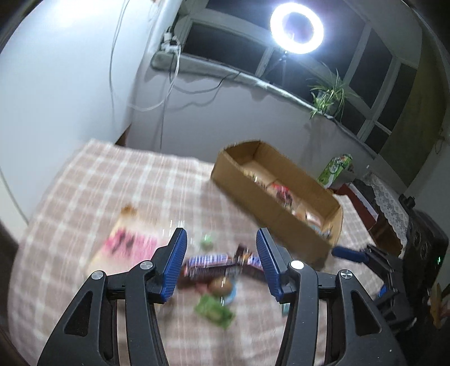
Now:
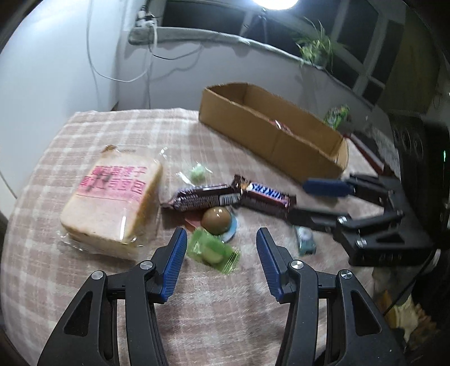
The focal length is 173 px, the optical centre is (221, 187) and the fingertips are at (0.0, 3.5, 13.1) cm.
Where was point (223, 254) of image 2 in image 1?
[222, 315]
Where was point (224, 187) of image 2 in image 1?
[230, 263]
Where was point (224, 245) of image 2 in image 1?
[224, 309]
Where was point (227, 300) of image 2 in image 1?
[223, 347]
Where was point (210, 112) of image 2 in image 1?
[223, 174]
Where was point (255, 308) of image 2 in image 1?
[242, 353]
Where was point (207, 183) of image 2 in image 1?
[214, 252]
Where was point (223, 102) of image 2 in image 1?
[236, 170]
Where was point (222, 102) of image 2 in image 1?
[234, 170]
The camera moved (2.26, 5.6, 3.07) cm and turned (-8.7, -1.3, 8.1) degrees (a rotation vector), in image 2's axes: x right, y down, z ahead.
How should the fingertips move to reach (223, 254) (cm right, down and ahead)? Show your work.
Match in image 1: (222, 315)
Lens distortion: too large to triangulate
Depth by eye ≈ 14.3 cm
Right of the camera ≈ 0.1 cm
Down from the camera ≈ 5.9 cm
Offset = (right, down, depth) − fingertips = (0.1, 5.9, 14.3) − (0.0, 3.5, 13.1) = (0.1, 2.4, 1.2) cm
Would closing now pinch that exact spot? no
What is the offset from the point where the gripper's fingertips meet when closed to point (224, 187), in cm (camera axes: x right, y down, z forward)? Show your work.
Match in image 1: (230, 263)
Lens distortion: too large to triangulate
Depth by eye ≈ 17.0 cm
Right of the camera = (x − centre x) × depth ÷ focal length = (224 − 221) × 17.0 ÷ 173 = 0.3 cm
Down from the camera = (y − centre y) × depth ÷ focal length = (187 − 187) × 17.0 ÷ 173 = 0.0 cm
Offset = (right, down, depth) − fingertips = (0.3, 0.0, 17.0) − (0.0, 3.5, 13.1) = (0.3, -3.5, 3.9) cm
Would closing now pinch that exact spot? no
